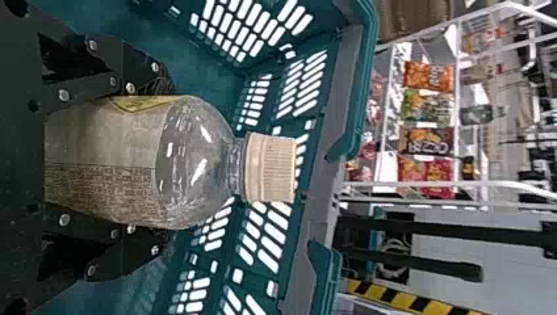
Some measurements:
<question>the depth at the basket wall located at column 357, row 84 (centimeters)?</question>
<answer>~28.1 centimetres.</answer>
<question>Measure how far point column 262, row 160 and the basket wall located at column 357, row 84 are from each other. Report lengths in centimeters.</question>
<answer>~18.6 centimetres.</answer>
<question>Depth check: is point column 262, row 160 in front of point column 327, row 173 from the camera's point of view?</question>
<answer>Yes.</answer>
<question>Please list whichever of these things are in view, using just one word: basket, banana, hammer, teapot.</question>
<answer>Basket</answer>
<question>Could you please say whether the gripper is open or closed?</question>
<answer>Closed around a bottle</answer>
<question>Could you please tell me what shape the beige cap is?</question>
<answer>A short cylinder</answer>
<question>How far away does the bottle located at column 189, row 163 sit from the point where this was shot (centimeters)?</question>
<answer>~13.1 centimetres.</answer>
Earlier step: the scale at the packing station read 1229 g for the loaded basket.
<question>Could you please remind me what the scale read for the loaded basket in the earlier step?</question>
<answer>The scale read 1229 g for the loaded basket.</answer>
